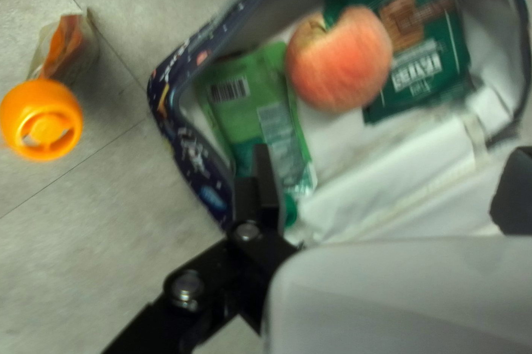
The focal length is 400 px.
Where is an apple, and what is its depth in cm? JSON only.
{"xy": [340, 56], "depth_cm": 26.3}
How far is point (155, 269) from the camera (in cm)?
40.3
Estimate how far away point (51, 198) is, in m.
0.352
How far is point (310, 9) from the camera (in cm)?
32.1
